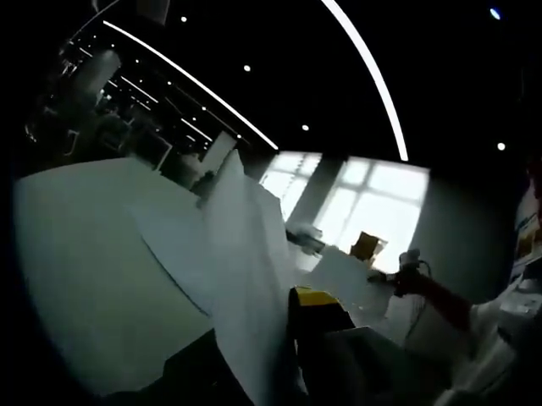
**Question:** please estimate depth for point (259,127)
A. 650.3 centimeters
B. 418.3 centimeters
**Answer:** B

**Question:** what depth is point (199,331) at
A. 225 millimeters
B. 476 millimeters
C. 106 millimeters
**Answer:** C

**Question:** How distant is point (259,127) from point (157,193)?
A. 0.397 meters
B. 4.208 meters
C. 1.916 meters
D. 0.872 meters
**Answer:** B

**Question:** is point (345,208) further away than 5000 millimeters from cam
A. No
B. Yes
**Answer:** A

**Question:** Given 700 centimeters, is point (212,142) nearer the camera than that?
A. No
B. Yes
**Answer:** B

